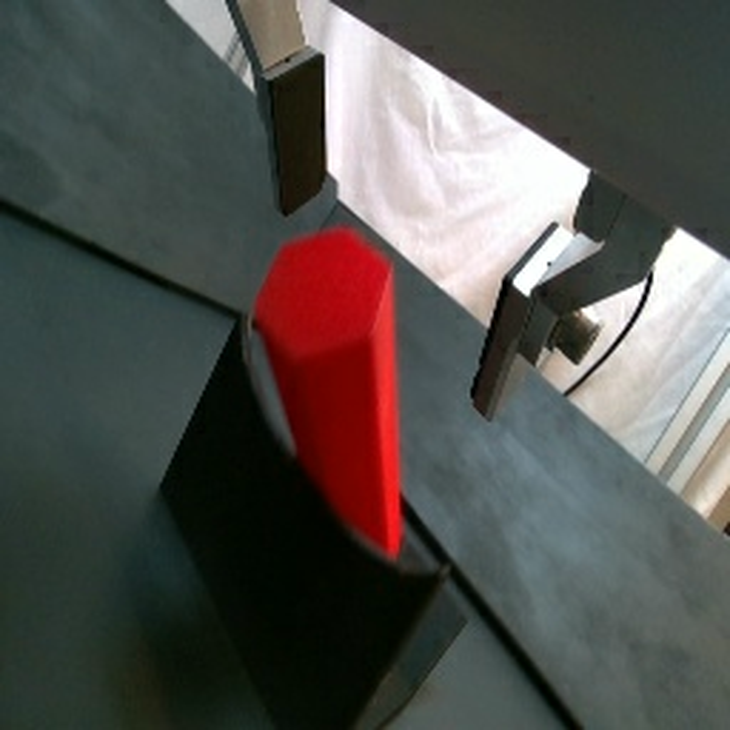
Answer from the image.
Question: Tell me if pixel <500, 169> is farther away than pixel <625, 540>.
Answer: yes

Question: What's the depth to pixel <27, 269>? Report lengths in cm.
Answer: I'd say 26.9 centimetres.

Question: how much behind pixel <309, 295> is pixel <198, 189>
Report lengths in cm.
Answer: by 30.5 centimetres

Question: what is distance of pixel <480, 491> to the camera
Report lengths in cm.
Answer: 39.2 centimetres, roughly.

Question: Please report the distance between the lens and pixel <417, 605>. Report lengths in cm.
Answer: About 13.9 centimetres.

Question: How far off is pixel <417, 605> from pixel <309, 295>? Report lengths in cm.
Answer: Close to 7.9 centimetres.

